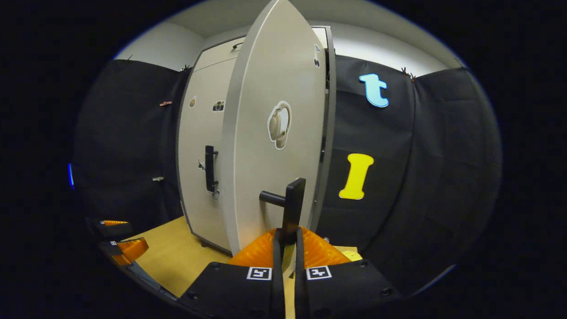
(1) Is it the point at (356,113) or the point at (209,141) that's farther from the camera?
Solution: point at (356,113)
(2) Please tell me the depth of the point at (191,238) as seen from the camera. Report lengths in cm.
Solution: 57.9
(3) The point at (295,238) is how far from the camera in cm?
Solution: 12.0
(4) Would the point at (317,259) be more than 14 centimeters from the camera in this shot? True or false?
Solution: false
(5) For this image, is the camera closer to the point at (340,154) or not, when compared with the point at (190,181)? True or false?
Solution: false
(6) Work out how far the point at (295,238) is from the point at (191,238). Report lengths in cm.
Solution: 81.5
